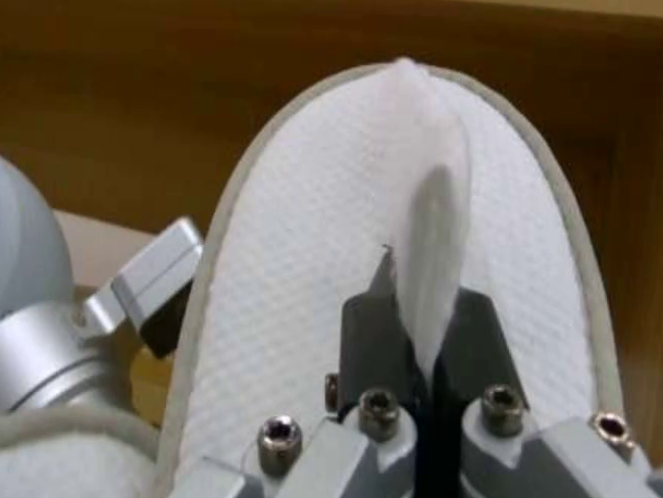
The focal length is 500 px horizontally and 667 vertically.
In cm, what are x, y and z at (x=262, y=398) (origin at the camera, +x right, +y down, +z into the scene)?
(-2.0, 3.3, 14.7)

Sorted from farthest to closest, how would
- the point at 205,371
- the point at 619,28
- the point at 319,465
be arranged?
the point at 619,28
the point at 205,371
the point at 319,465

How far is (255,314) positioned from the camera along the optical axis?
0.530 feet

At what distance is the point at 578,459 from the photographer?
7.5 cm

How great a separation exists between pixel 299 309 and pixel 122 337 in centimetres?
9.0

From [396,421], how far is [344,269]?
73 mm

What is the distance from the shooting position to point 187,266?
213 mm

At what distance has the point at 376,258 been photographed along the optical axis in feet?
0.532

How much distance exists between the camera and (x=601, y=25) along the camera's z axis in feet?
0.851

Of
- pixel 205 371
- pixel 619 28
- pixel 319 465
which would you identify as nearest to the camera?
pixel 319 465

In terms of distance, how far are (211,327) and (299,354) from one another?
30 millimetres

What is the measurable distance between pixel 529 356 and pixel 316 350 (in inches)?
2.59

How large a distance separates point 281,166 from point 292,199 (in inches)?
0.53

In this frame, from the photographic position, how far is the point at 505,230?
0.545 feet

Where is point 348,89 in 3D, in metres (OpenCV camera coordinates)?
(0.007, -0.047, 0.200)

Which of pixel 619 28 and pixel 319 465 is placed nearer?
pixel 319 465

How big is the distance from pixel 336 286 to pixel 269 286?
0.022 metres

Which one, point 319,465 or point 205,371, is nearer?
point 319,465

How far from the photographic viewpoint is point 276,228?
177mm

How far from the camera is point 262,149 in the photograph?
0.194m

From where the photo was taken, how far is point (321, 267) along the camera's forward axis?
6.57 inches

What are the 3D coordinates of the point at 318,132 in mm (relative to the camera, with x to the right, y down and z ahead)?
(-5, -34, 195)
